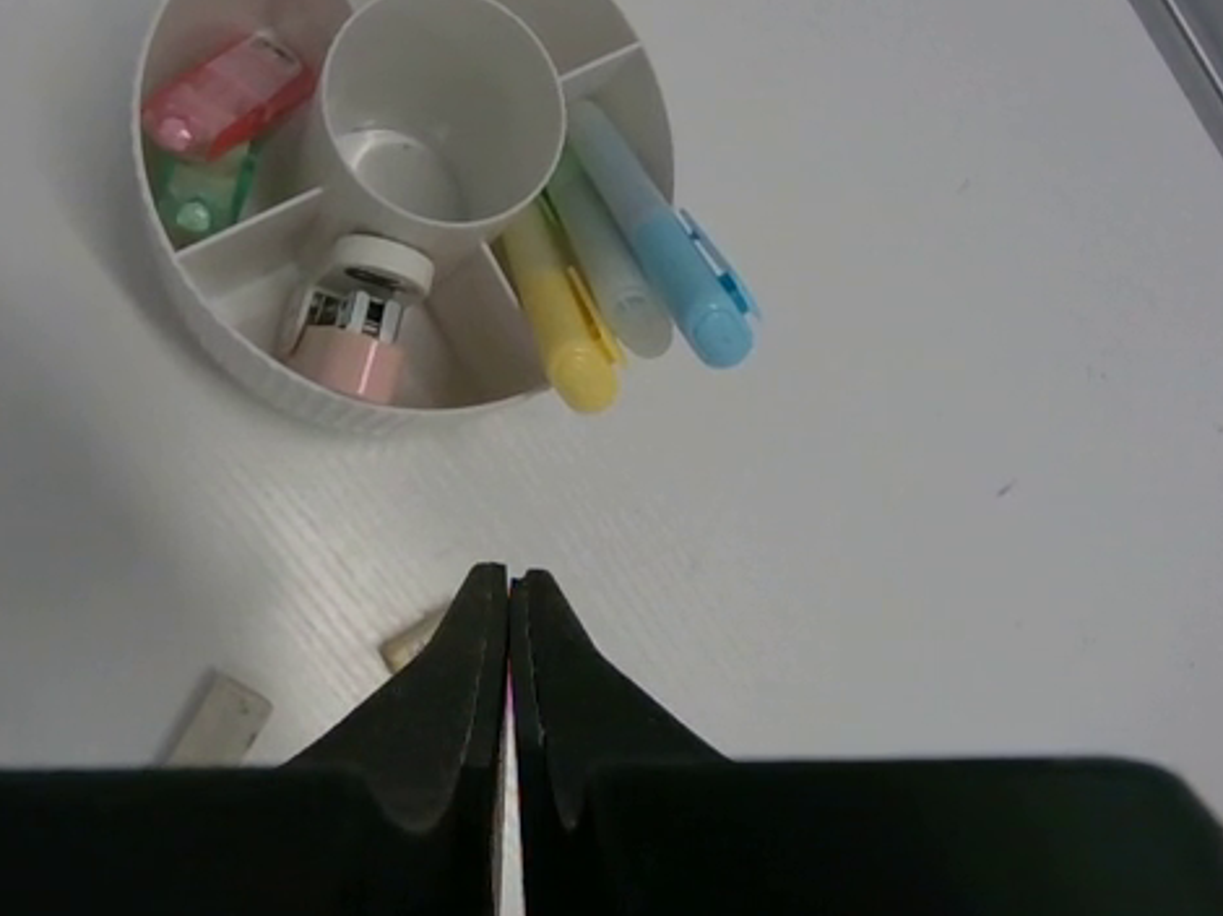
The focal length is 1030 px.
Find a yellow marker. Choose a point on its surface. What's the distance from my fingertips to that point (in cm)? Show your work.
Where the fingertips would meet: pixel (507, 593), depth ≈ 14.9 cm
Yellow marker: pixel (578, 352), depth ≈ 25.2 cm
Ahead = object depth - fingertip depth = 25.2 - 14.9 = 10.3 cm
Right of the fingertips ≈ 1.6 cm
Down from the fingertips ≈ -4.4 cm
Total distance = √(ahead² + right² + down²) = √(10.3² + 1.6² + (-4.4)²) = 11.3 cm
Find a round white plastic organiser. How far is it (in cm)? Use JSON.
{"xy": [474, 27], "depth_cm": 26.2}
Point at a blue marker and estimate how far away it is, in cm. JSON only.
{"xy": [711, 308], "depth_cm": 23.8}
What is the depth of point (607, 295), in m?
0.26
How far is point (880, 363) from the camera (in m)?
0.42
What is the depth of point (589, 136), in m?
0.30
